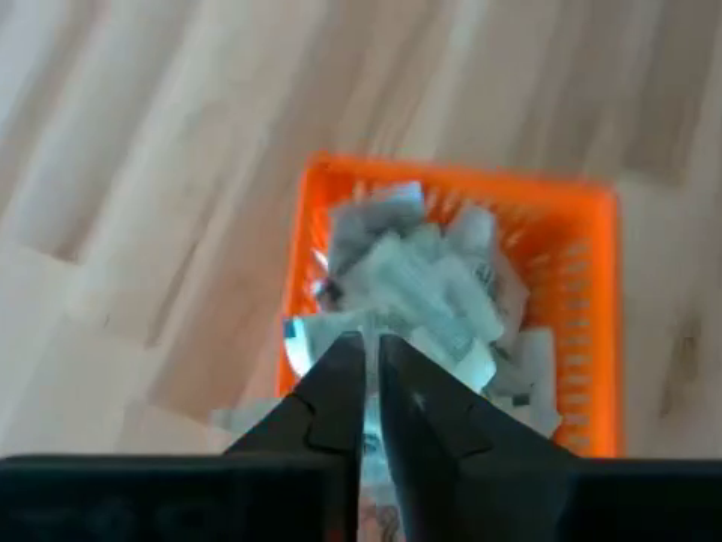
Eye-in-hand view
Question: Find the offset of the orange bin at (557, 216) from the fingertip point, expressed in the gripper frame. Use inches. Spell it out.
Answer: right three inches / up one inch / forward four inches

